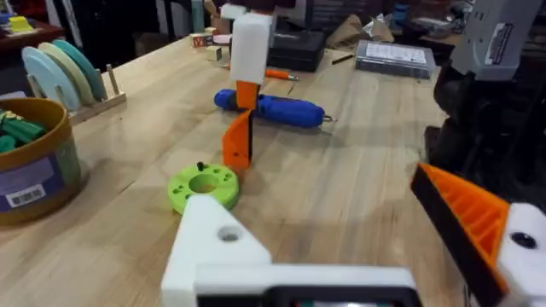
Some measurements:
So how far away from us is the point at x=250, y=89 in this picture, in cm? 35.2 cm from the camera.
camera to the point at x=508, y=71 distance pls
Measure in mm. Somewhere near 351 mm.
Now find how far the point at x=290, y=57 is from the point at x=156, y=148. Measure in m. Approximately 0.429 m.
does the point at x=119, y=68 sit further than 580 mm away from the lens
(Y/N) Y
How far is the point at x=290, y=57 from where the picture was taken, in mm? Roughly 765 mm.
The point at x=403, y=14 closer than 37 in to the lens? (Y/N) N
